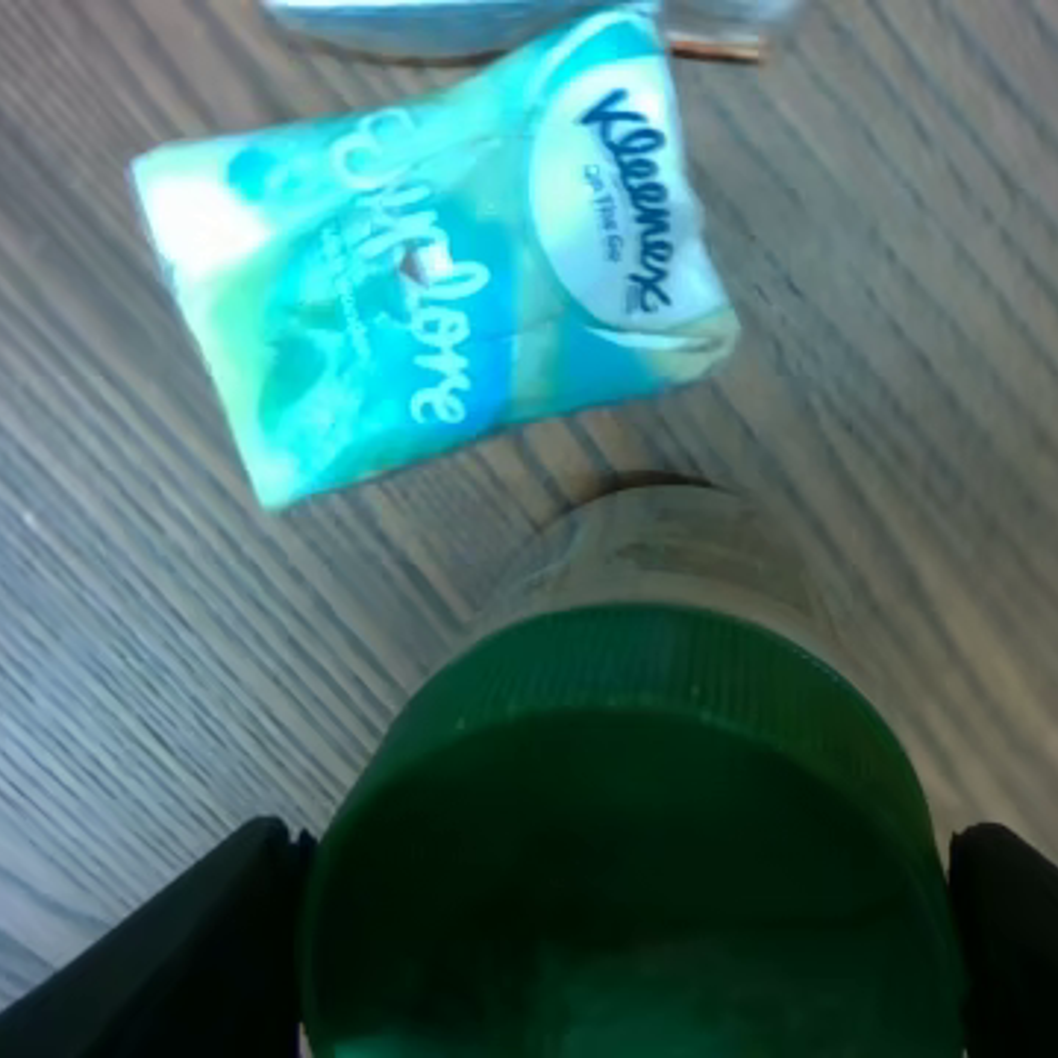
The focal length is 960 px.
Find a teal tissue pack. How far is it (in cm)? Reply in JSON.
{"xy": [439, 268], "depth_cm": 12.6}
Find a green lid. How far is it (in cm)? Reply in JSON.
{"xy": [627, 877], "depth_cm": 8.0}
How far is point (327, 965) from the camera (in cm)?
8.2
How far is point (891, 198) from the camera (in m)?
0.16
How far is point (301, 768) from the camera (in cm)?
17.5
